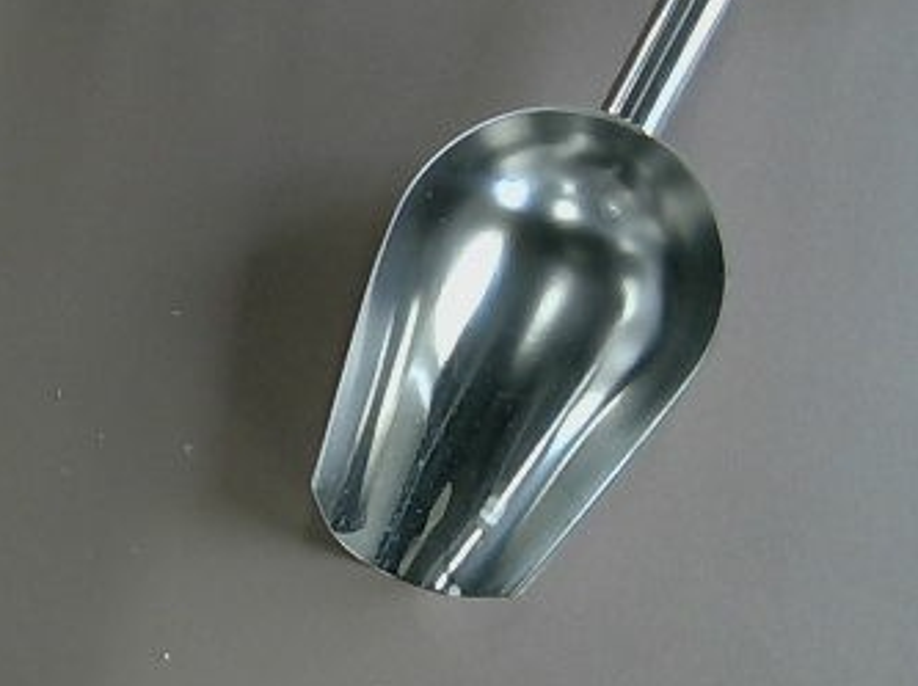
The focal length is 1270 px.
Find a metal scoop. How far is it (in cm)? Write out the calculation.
Location: (536, 326)
Endpoints: (439, 152), (721, 246)
Size in pixels = sqrt((721 - 439)^2 + (246 - 152)^2) = 297 px
Physical size: about 8.3 cm
Distance = focal length * physical size / size in pixels = 1270 * 8.3 / 297 = 35.5 cm
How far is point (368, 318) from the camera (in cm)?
36.7
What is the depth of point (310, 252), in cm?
40.0
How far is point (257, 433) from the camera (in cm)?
39.5
